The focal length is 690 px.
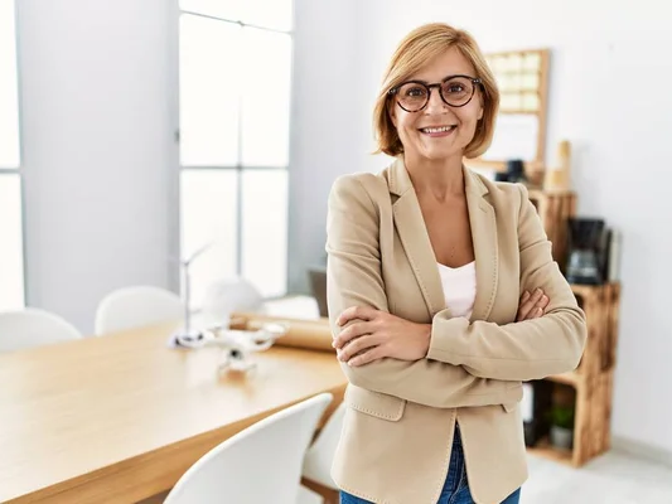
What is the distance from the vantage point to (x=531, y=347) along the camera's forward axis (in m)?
1.24

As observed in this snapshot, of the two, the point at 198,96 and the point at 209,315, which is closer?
the point at 209,315

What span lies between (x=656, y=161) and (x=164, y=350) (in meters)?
2.35

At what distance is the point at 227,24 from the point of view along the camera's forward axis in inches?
151

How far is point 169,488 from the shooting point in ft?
5.22

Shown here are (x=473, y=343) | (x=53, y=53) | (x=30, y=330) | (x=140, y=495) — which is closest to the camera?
(x=473, y=343)

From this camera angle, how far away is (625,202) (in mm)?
3313

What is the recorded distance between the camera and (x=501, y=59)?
365cm

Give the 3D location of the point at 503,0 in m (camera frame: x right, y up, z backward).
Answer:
(0.89, 1.33, -3.64)

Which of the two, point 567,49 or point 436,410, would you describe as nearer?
point 436,410

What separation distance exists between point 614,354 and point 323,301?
147 centimetres

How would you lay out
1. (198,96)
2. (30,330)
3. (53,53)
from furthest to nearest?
(198,96) > (53,53) > (30,330)

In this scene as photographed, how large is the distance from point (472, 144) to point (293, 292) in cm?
313

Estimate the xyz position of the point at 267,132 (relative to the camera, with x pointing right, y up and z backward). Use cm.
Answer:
(-41, 72, -416)

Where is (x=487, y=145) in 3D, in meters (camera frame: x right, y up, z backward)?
(0.31, 0.22, -1.42)

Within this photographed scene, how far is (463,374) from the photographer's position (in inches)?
47.4

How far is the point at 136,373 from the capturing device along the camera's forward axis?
6.80ft

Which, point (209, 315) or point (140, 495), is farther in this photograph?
point (209, 315)

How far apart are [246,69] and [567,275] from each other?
6.92 ft

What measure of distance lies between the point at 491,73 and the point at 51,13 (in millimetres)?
2442

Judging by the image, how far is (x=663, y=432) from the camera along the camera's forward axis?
3283 millimetres

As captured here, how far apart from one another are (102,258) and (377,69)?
6.83ft

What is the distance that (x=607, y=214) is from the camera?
3383 millimetres
